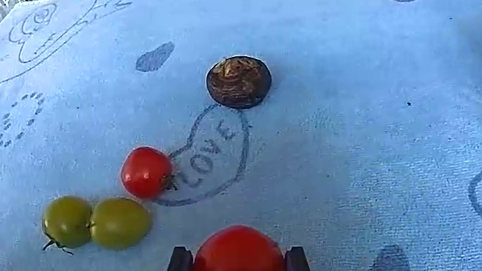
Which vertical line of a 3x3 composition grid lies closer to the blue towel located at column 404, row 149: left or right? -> right
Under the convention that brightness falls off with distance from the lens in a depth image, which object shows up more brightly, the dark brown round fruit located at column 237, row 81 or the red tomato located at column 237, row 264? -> the red tomato
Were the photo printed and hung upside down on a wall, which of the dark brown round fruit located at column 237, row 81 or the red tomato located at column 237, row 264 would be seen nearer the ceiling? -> the red tomato
